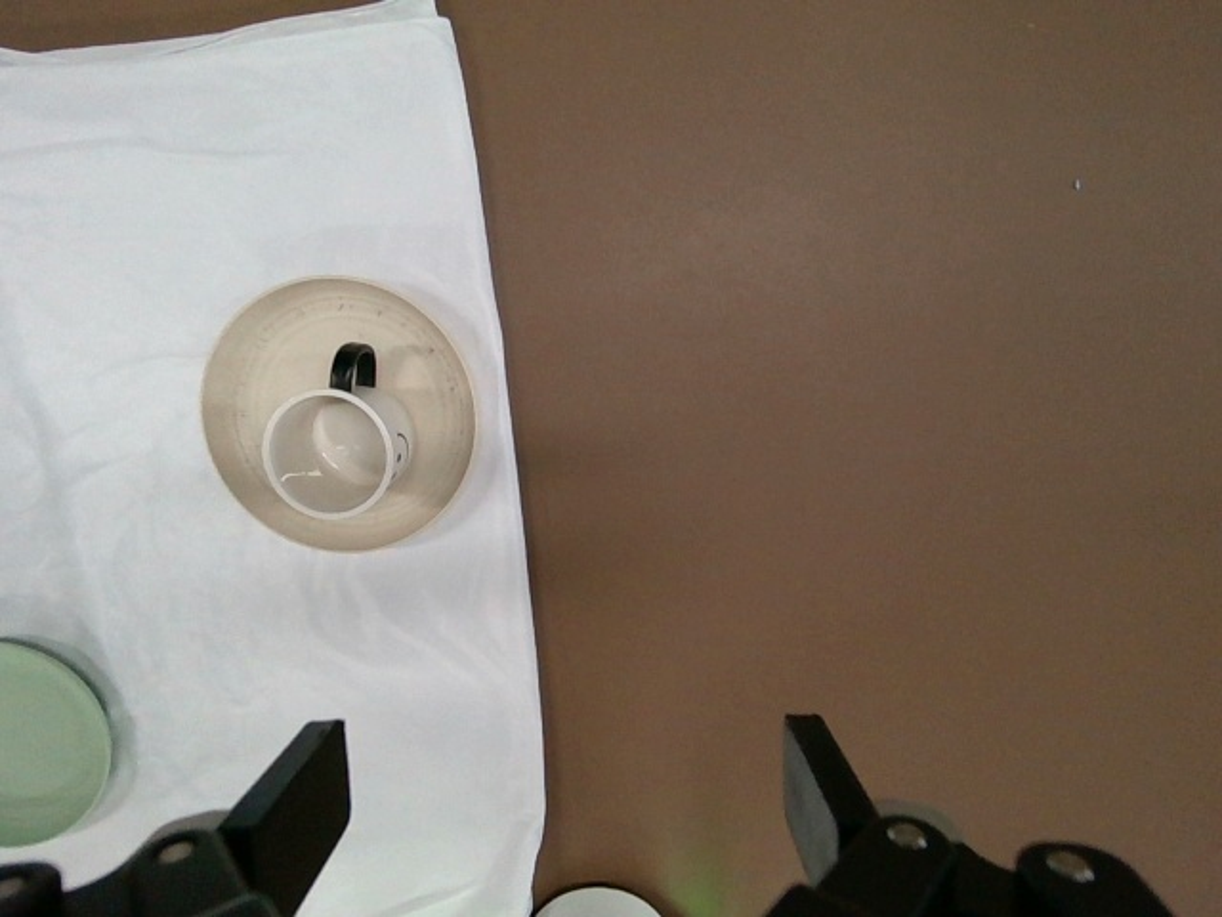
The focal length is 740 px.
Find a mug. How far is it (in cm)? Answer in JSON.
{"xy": [340, 440], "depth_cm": 62.2}
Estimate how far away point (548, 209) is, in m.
0.599
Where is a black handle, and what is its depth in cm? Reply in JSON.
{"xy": [354, 363], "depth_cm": 55.5}
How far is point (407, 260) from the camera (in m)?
0.602
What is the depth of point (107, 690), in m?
0.671
